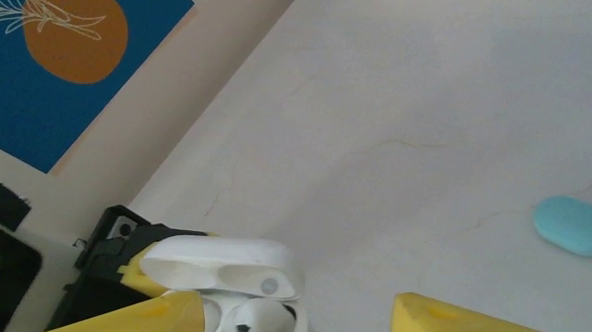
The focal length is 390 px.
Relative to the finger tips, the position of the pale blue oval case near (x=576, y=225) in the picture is higher.
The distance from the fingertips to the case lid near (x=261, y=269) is 0.03 m.
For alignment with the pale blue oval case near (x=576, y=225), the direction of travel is right.
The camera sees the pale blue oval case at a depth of 0.32 m.
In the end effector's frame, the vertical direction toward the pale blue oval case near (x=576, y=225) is down.
